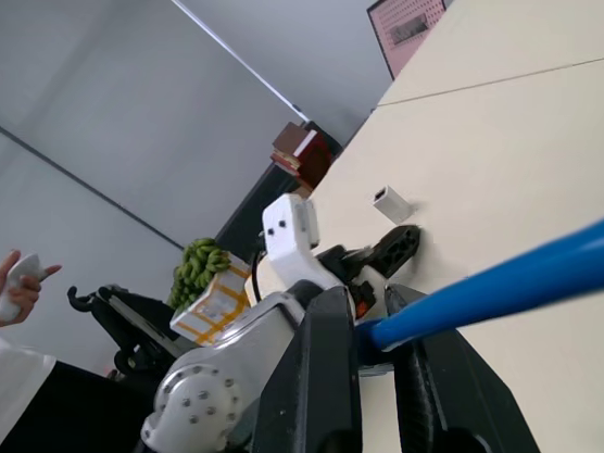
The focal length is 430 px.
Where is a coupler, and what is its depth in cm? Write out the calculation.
Position in the image: (391, 202)
Edges: (376, 192), (409, 218)
Size in pixels = sqrt((409 - 376)**2 + (218 - 192)**2) = 42 px
Actual size ~ 4.3 cm
Depth = focal length * actual size / size in pixels = 430 * 4.3 / 42 = 44.0 cm
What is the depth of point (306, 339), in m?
0.073
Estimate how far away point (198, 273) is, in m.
1.434
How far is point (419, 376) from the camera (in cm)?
6.8
